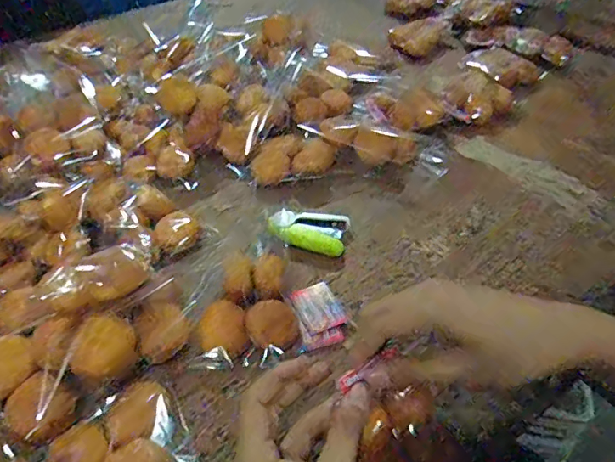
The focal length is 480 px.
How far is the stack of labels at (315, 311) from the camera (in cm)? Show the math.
Edges: (314, 283), (331, 345)
Physical size: about 6.0 cm
Size in pixels = sqrt((331 - 314)^2 + (345 - 283)^2) = 64 px
Distance = focal length * physical size / size in pixels = 480 * 6.0 / 64 = 45.0 cm
